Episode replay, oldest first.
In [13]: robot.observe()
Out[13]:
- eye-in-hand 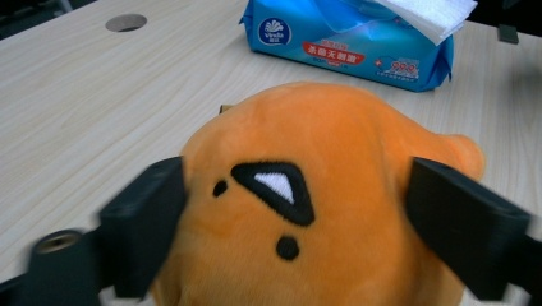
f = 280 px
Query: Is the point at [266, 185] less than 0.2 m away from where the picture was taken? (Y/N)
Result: Y
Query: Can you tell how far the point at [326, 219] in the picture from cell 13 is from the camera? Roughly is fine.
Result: The depth of the point at [326, 219] in the picture from cell 13 is 0.08 m.
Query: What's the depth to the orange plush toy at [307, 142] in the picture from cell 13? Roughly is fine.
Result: In camera coordinates, the orange plush toy at [307, 142] in the picture from cell 13 has a depth of 0.08 m.
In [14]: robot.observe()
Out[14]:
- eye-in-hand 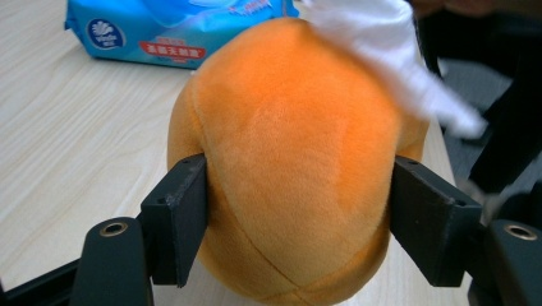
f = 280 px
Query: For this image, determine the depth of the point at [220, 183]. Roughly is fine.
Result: Looking through the camera, the point at [220, 183] is about 0.08 m away.
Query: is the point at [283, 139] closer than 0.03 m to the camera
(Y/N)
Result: N
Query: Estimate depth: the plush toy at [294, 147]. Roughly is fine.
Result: The distance from the camera to the plush toy at [294, 147] is 0.08 m.
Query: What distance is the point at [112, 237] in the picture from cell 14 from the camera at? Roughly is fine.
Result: Relative to the camera, the point at [112, 237] in the picture from cell 14 sits at a depth of 0.06 m.
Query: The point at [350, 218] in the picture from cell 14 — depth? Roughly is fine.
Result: The point at [350, 218] in the picture from cell 14 appears at a camera distance of 0.08 m.
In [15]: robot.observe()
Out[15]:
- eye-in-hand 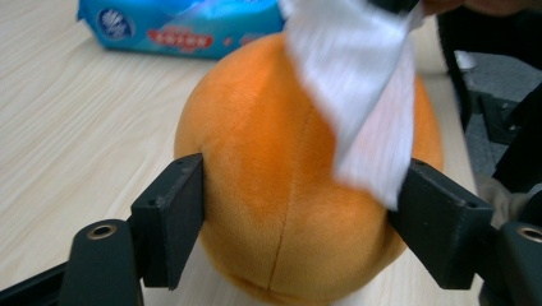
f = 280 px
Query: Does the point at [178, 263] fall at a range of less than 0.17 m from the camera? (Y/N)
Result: Y
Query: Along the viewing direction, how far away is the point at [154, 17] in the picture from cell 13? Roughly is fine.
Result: Relative to the camera, the point at [154, 17] in the picture from cell 13 sits at a depth of 0.36 m.
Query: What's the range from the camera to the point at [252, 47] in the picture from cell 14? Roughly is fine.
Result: Looking through the camera, the point at [252, 47] in the picture from cell 14 is about 0.09 m away.
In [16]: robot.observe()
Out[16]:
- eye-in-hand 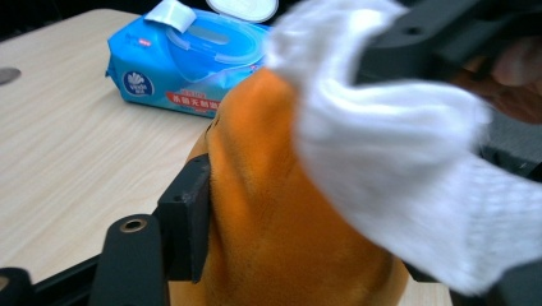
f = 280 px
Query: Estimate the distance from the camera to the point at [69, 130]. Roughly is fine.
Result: The point at [69, 130] has a depth from the camera of 0.27 m.
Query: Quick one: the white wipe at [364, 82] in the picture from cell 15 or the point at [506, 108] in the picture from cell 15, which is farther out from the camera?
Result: Comparing the white wipe at [364, 82] in the picture from cell 15 and the point at [506, 108] in the picture from cell 15, the more distant object is the point at [506, 108] in the picture from cell 15.
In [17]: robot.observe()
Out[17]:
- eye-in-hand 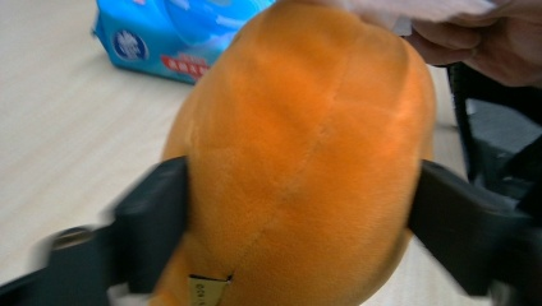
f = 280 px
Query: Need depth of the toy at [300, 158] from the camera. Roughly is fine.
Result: The toy at [300, 158] appears at a camera distance of 0.08 m.
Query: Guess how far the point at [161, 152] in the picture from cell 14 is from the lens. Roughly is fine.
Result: The range from the camera to the point at [161, 152] in the picture from cell 14 is 0.21 m.
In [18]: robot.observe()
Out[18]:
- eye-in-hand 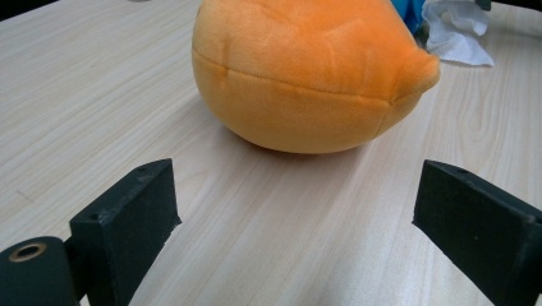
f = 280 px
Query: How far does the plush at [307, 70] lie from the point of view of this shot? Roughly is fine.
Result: By my estimate, the plush at [307, 70] is 0.14 m from the camera.
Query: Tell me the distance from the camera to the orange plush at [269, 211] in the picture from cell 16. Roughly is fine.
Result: Looking through the camera, the orange plush at [269, 211] in the picture from cell 16 is about 0.08 m away.
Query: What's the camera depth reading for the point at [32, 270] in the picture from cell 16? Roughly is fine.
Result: The point at [32, 270] in the picture from cell 16 has a depth from the camera of 0.18 m.
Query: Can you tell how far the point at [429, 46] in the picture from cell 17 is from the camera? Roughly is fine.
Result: The camera sees the point at [429, 46] in the picture from cell 17 at a depth of 0.17 m.
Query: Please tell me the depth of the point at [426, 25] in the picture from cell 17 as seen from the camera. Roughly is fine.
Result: The point at [426, 25] in the picture from cell 17 has a depth from the camera of 0.16 m.
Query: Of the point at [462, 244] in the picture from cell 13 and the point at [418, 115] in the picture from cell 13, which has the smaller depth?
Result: Comparing how far the point at [462, 244] in the picture from cell 13 and the point at [418, 115] in the picture from cell 13 are from the camera, the nearer is the point at [462, 244] in the picture from cell 13.
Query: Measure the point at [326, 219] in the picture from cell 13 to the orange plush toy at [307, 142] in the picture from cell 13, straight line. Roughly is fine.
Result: The straight-line distance between the point at [326, 219] in the picture from cell 13 and the orange plush toy at [307, 142] in the picture from cell 13 is 0.02 m.
